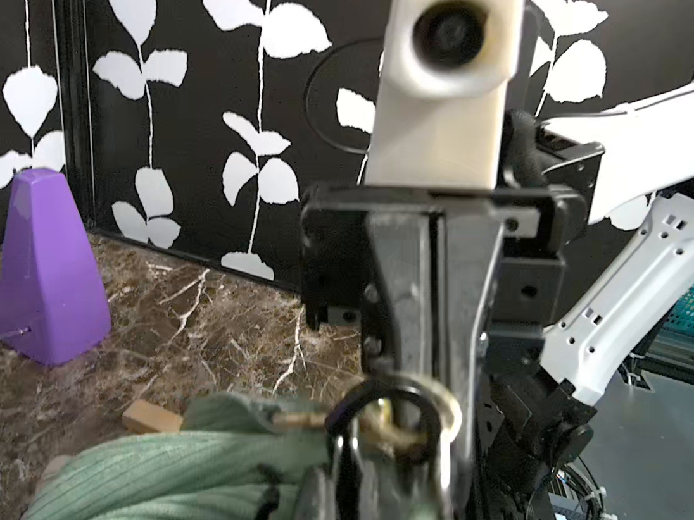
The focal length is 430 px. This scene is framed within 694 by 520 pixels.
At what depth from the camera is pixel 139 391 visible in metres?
0.50

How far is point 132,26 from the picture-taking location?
674 mm

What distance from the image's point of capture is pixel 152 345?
1.830 feet

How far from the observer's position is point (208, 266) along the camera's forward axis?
0.81m

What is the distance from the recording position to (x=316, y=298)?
171 mm

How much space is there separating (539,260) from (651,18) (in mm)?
597

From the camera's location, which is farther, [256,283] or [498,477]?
[256,283]

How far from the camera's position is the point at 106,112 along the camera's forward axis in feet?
2.45

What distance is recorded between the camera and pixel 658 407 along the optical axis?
668 mm

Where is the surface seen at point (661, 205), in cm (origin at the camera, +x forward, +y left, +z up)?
(37.3, -27.8, 4.6)

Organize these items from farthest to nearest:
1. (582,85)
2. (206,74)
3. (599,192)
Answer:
(206,74), (582,85), (599,192)

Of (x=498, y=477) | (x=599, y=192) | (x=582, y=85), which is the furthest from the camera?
(x=582, y=85)

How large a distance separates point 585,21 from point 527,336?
0.58 meters

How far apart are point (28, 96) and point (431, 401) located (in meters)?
0.80

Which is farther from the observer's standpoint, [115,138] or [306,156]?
[115,138]

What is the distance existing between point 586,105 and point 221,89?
56.3 centimetres

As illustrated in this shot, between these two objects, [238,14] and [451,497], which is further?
[238,14]

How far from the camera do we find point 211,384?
0.52m

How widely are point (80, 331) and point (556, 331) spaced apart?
0.53m

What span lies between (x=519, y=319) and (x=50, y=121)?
815 mm

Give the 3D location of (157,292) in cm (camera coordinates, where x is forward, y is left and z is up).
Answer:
(64.7, 28.6, -4.4)

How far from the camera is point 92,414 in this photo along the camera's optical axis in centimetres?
45.9

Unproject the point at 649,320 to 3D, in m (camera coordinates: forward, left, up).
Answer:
(0.375, -0.266, -0.049)
